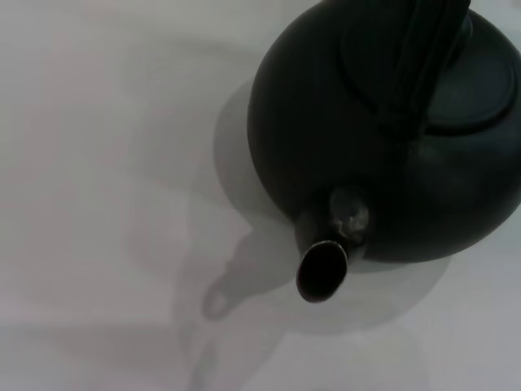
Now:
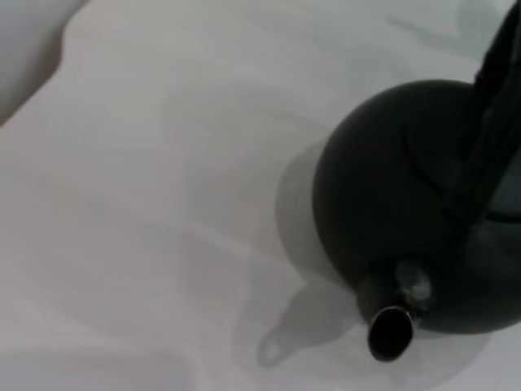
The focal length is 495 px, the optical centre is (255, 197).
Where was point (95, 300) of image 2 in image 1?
[17, 272]
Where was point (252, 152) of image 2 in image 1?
[183, 91]
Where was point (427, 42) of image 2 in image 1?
out of view
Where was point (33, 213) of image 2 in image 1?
out of view
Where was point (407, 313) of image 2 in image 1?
[340, 246]
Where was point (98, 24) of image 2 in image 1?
out of view
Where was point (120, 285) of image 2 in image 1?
[44, 252]
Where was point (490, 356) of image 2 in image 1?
[449, 281]
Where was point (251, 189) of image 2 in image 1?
[185, 132]
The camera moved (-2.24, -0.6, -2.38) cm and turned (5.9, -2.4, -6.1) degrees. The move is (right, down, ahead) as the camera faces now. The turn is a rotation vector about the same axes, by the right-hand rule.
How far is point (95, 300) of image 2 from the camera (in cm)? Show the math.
Match in image 1: (17, 272)
Lens distortion: small
With the camera's turn undone = (17, 272) rotated by (-5.9, 2.4, 6.1) degrees = (29, 298)
Shift in x = 29 - 95 = -66 px
Pixels from centre = 29 - 255 = -226 px
Depth = (focal length · move right - pixels from centre · move ahead) / shift = (495 · (-2.24) - (-226) · (-2.38)) / (-66) = (-1108.8 - 537.88) / (-66) = -1646.68 / (-66) = 24.9 cm
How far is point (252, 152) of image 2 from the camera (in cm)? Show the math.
Match in image 1: (183, 91)
Lens distortion: small
With the camera's turn undone = (183, 91) rotated by (-5.9, 2.4, 6.1) degrees = (214, 138)
Shift in x = 214 - 252 = -38 px
Pixels from centre = 214 - 255 = -41 px
Depth = (focal length · move right - pixels from centre · move ahead) / shift = (495 · (-2.24) - (-41) · (-2.38)) / (-38) = (-1108.8 - 97.58) / (-38) = -1206.38 / (-38) = 31.7 cm
